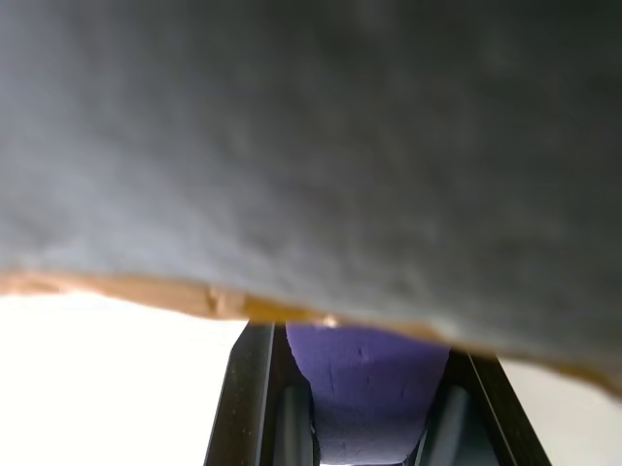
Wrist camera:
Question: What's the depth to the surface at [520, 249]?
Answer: 4.2 cm

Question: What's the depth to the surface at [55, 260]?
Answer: 6.5 cm

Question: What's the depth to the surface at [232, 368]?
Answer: 6.6 cm

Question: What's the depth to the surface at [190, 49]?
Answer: 4.0 cm

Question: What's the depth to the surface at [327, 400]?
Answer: 7.2 cm

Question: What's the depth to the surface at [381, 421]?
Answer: 6.7 cm

